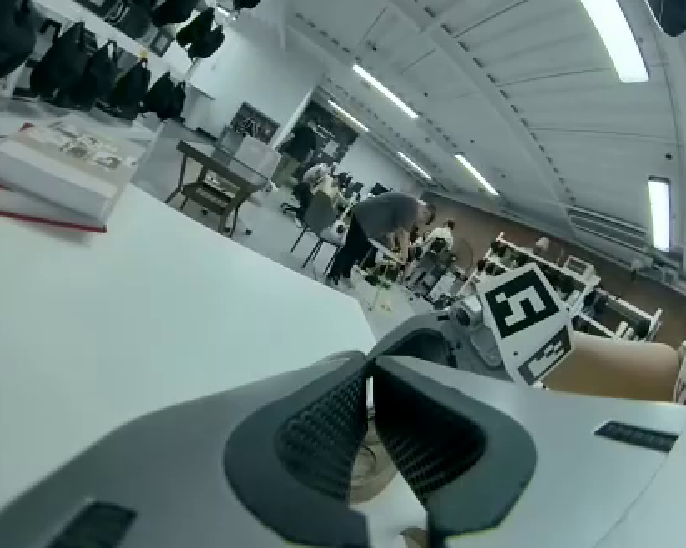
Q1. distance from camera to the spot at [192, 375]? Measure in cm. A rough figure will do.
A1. 23 centimeters

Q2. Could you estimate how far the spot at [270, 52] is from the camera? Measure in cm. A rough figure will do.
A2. 354 centimeters

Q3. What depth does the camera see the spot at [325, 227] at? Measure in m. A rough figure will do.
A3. 2.46 meters

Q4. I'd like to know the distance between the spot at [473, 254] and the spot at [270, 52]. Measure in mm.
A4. 5393 millimeters

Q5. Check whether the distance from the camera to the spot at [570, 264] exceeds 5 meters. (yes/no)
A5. no

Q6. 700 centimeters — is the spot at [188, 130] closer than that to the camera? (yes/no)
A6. yes

